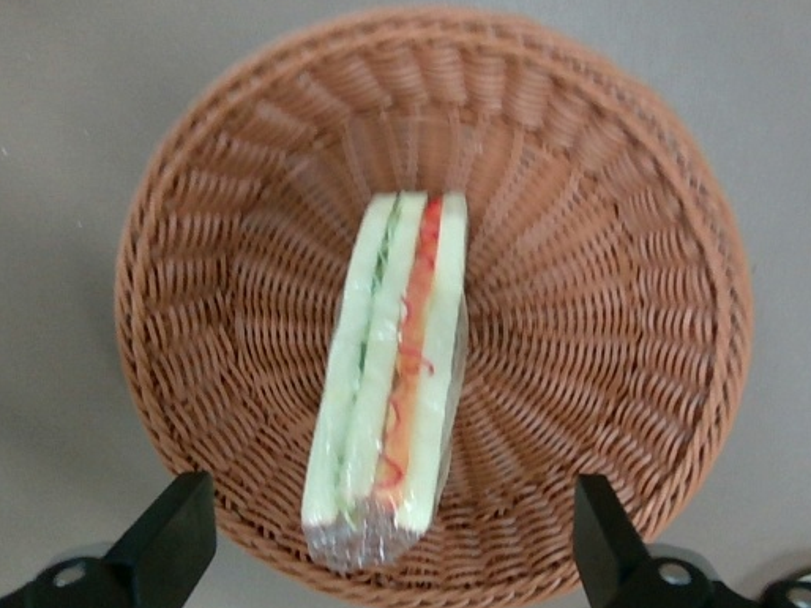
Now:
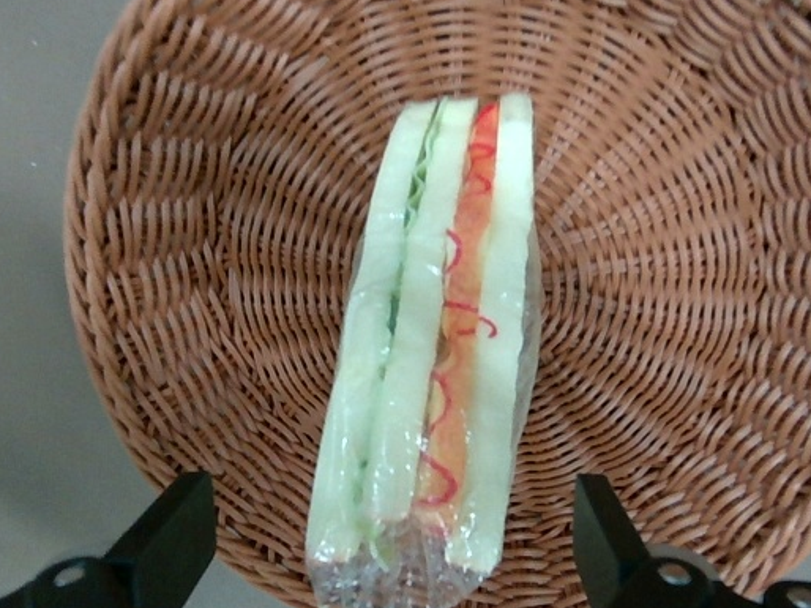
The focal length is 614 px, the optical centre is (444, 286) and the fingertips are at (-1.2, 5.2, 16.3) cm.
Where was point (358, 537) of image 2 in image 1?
[337, 509]
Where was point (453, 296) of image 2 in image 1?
[404, 345]
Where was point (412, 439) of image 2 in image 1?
[373, 444]
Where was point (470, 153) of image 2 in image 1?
[420, 239]
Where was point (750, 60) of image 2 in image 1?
[621, 174]
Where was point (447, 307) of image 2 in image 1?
[399, 353]
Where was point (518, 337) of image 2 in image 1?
[448, 375]
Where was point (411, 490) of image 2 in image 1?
[372, 478]
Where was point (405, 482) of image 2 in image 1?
[368, 473]
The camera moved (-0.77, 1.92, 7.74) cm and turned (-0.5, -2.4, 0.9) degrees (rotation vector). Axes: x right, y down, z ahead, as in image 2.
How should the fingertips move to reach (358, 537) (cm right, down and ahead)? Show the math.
Match in image 1: (337, 509)
Lens distortion: small
With the camera's turn undone = (337, 509) rotated by (0.5, 2.4, -0.9) degrees = (367, 503)
Parallax in y = 503 - 537 = -34 px
Pixels from centre = 503 - 286 = 217 px
Depth = (focal length * move down - pixels from centre * move ahead) / parallax = (614 * 1.92 - 217 * 7.74) / (-34) = (1178.88 - 1679.58) / (-34) = -500.7 / (-34) = 14.7 cm
Right of the camera = (x - centre x) * depth / focal length = (358 - 444) * 14.7 / 614 = -2.1 cm
Down from the camera = (y - centre y) * depth / focal length = (537 - 286) * 14.7 / 614 = 6.0 cm
Offset = (right, down, depth) - fingertips = (-2.1, 6.0, 14.7) - (-1.2, 5.2, 16.3) = (-0.9, 0.8, -1.6) cm
Would closing now pinch that exact spot? yes
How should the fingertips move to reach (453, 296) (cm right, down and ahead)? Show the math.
Match in image 1: (404, 345)
Lens distortion: small
With the camera's turn undone = (404, 345) rotated by (0.5, 2.4, -0.9) degrees = (431, 340)
Parallax in y = 340 - 296 = 44 px
Pixels from centre = 340 - 286 = 54 px
Depth = (focal length * move down - pixels from centre * move ahead) / parallax = (614 * 1.92 - 54 * 7.74) / 44 = (1178.88 - 417.96) / 44 = 760.92 / 44 = 17.3 cm
Right of the camera = (x - centre x) * depth / focal length = (453 - 444) * 17.3 / 614 = 0.3 cm
Down from the camera = (y - centre y) * depth / focal length = (296 - 286) * 17.3 / 614 = 0.3 cm
Offset = (right, down, depth) - fingertips = (0.3, 0.3, 17.3) - (-1.2, 5.2, 16.3) = (1.5, -4.9, 1.0) cm
Would closing now pinch that exact spot? no
